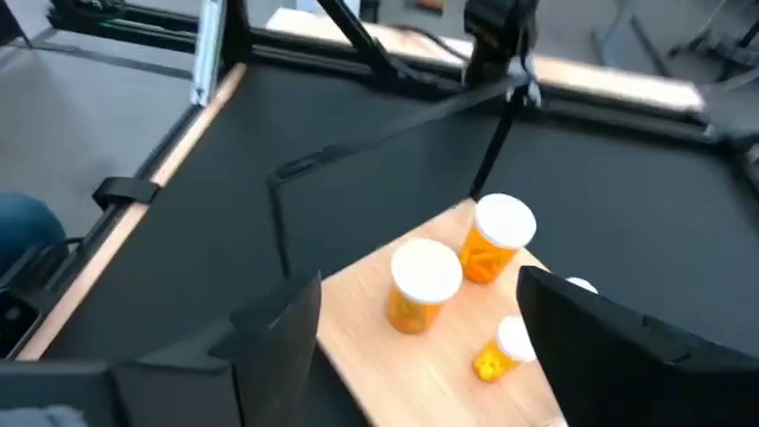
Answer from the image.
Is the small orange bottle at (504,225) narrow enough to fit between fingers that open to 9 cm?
Yes
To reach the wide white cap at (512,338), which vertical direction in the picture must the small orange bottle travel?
Down
